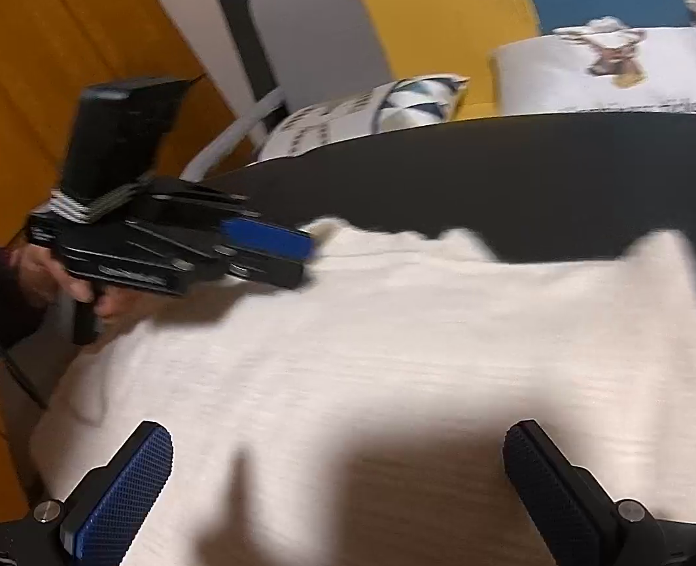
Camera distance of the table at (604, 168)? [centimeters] 24.8
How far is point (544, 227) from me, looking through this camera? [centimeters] 23.4
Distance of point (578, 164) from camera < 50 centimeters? Yes.
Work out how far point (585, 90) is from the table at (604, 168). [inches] 17.1
